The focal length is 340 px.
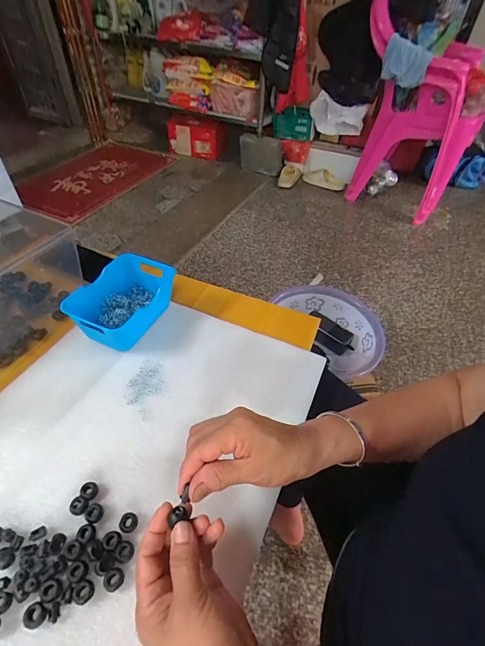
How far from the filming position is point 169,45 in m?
1.84

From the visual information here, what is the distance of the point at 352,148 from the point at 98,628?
213.1cm

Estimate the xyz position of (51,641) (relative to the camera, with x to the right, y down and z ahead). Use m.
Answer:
(-0.160, 0.267, 0.284)

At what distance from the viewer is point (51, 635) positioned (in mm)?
287

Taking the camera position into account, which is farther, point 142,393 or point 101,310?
point 101,310

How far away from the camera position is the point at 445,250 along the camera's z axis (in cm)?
163.0

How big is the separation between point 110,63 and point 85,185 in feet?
2.79

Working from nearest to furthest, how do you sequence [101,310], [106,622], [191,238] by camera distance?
[106,622] → [101,310] → [191,238]

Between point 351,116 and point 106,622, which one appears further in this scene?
point 351,116

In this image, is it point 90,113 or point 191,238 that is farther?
point 90,113

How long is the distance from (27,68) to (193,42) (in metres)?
1.18

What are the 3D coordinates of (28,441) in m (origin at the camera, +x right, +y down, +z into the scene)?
(-0.255, 0.141, 0.403)

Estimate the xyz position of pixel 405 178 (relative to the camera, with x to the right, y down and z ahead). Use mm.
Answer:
(947, -840, 1971)

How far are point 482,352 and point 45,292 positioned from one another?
53.17 inches

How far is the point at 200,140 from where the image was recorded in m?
2.08

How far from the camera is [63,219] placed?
1.56m

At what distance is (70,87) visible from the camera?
2.10 metres

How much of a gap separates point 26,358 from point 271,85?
70.57 inches

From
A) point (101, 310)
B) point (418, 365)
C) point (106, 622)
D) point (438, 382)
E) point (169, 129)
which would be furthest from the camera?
point (169, 129)

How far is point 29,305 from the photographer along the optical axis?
1.821ft

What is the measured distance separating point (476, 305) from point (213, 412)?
1.38m

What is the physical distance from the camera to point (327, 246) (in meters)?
1.60

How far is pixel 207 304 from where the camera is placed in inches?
24.44
